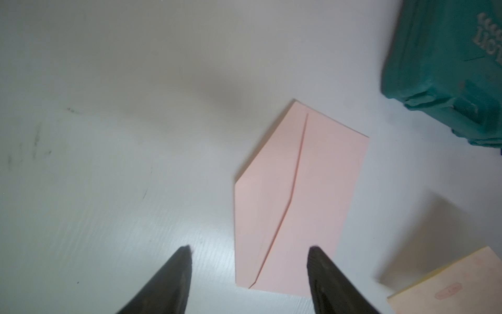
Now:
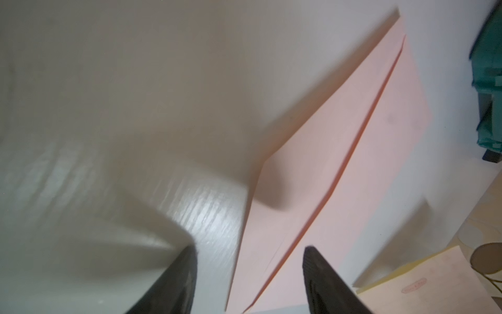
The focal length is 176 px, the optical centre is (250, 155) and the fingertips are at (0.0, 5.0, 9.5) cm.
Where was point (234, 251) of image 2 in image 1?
[232, 242]
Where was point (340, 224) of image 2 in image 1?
[314, 224]
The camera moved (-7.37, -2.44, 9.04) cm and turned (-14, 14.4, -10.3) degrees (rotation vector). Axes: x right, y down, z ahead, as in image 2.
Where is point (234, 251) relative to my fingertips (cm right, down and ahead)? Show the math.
Match in image 1: (232, 242)
Lens distortion: small
Corrected for the turn = (232, 242) rotated by (14, -14.4, 10.3) degrees = (177, 189)
Shift in y = 189 - 251 = -62 px
Pixels from centre = 189 - 155 = 34 px
Depth = (focal length * move down - pixels from centre * move ahead) / shift = (176 * (-2.44) - 34 * 9.04) / (-62) = (-429.44 - 307.36) / (-62) = -736.8 / (-62) = 11.9 cm
Right of the camera ≈ -1.0 cm
Down from the camera ≈ 6.1 cm
From the fingertips = (right, down, depth) - fingertips = (-1.0, 6.1, 11.9) - (0.0, 5.0, 9.5) = (-1.0, 1.1, 2.4) cm
Between the fingers? no
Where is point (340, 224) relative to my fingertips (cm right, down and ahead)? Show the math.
Match in image 1: (314, 224)
Lens distortion: small
Corrected for the turn = (314, 224) rotated by (14, -14.4, 10.3) degrees = (257, 181)
Shift in x = 257 - 340 = -83 px
Pixels from centre = 257 - 250 = 7 px
Depth = (focal length * move right - pixels from centre * move ahead) / shift = (176 * (-7.37) - 7 * 9.04) / (-83) = (-1297.12 - 63.28) / (-83) = -1360.4 / (-83) = 16.4 cm
Right of the camera ≈ 8.4 cm
Down from the camera ≈ 6.1 cm
From the fingertips = (right, down, depth) - fingertips = (8.4, 6.1, 16.4) - (0.0, 5.0, 9.5) = (8.4, 1.1, 6.9) cm
Between the fingers? no
